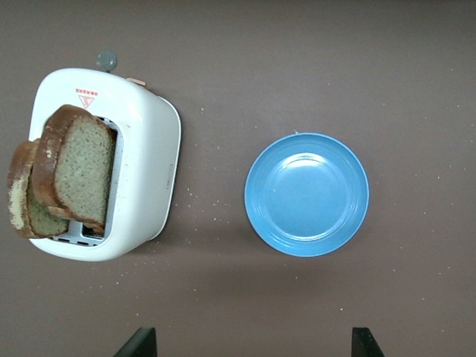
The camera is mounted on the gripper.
How far must the end effector travel sideways and vertically to aim directly at the slice at 31,218? No need to be exact. Spell it out. -> Left: twenty-three centimetres, then up: four centimetres.
How far should the end effector advance along its axis to be level with the slice at 31,218? No need to be exact. Spell it out. -> Sixteen centimetres.
Measure how far the blue plate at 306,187 sits above or below the gripper's centerline in the wrist view. No need to be exact. Spell it out. -> Up: six centimetres.
